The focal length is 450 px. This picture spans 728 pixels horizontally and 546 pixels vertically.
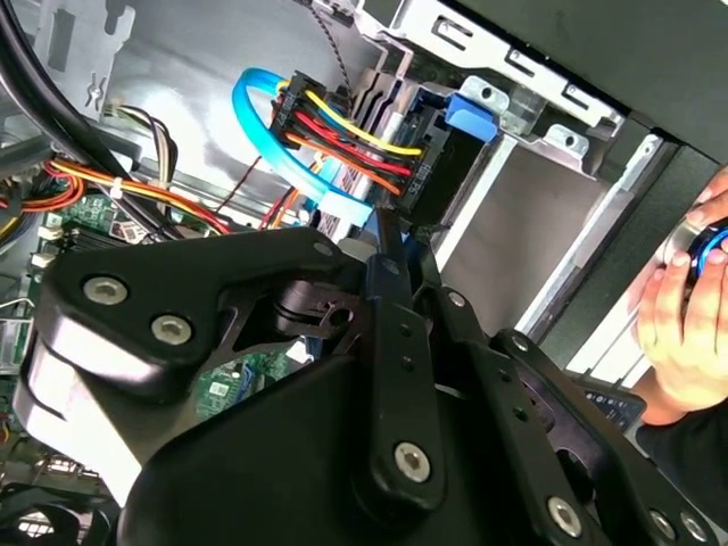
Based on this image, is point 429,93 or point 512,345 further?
point 429,93

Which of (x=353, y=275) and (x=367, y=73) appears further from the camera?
(x=367, y=73)

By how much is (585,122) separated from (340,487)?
0.447 ft

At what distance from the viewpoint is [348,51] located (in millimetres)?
279

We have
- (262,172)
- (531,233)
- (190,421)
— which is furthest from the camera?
(262,172)

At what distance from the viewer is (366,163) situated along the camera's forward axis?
0.499 feet

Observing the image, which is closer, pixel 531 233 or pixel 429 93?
pixel 429 93

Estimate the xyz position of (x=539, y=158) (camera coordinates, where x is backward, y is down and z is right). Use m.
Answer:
(-0.241, -0.060, 0.095)

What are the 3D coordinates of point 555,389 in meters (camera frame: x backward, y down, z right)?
(-0.105, 0.028, 0.045)

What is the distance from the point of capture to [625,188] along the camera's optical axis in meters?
0.16

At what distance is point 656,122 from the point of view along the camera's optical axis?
143 mm

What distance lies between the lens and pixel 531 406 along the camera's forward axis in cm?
8.7

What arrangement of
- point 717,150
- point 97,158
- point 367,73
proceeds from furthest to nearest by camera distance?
point 367,73, point 97,158, point 717,150

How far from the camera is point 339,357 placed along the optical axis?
0.09 meters

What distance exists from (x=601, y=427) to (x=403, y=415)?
5.3cm

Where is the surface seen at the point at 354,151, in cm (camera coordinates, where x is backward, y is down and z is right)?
(-15.1, -4.0, -0.3)

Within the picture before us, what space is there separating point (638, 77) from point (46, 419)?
0.568ft

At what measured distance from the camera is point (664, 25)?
0.13 metres

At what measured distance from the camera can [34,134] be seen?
243mm

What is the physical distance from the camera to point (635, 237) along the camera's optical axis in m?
0.16

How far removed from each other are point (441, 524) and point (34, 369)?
2.72 inches

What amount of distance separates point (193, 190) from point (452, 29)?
0.23m

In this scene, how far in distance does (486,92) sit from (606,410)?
41.0cm
